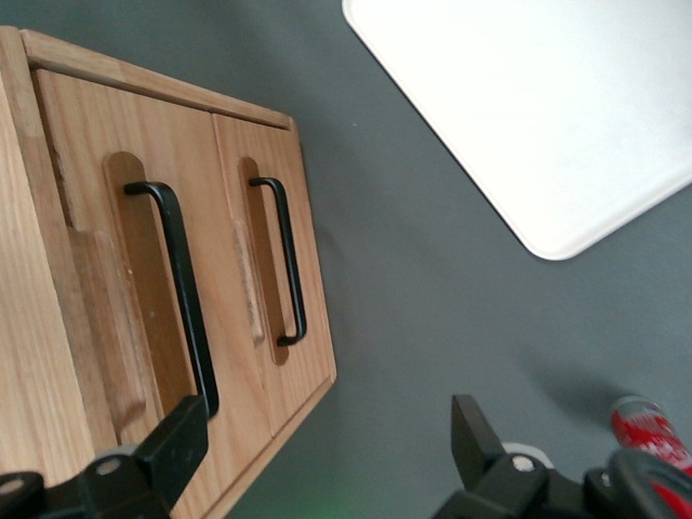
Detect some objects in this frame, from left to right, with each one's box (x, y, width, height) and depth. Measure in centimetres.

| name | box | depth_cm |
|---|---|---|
| wooden cabinet | [0, 28, 335, 489] | 23.8 |
| white board | [343, 0, 349, 260] | 41.3 |
| red soda can | [611, 396, 81, 80] | 40.6 |

